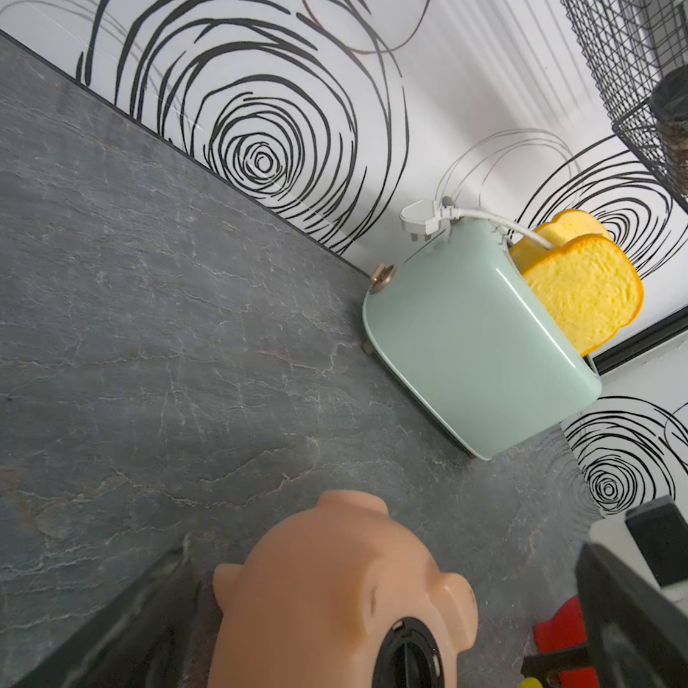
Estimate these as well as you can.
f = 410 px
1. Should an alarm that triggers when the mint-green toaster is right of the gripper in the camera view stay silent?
No
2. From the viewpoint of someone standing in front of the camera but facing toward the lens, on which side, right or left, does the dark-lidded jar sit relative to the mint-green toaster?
Left
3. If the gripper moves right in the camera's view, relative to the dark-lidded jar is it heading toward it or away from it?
Toward it
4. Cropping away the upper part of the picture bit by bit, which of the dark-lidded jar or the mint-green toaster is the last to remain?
The mint-green toaster
